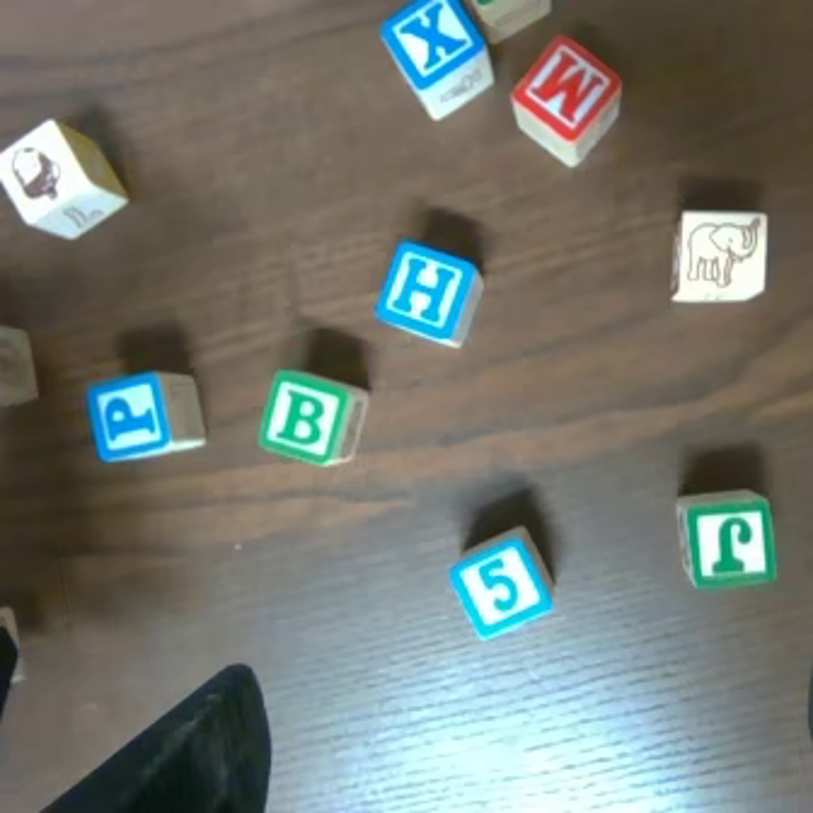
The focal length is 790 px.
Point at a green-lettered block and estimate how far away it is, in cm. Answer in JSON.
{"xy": [315, 412], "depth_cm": 29.5}
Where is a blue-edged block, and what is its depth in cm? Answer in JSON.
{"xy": [434, 286], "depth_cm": 29.1}
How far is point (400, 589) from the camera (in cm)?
32.5
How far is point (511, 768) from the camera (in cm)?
32.3
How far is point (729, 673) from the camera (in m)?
0.316
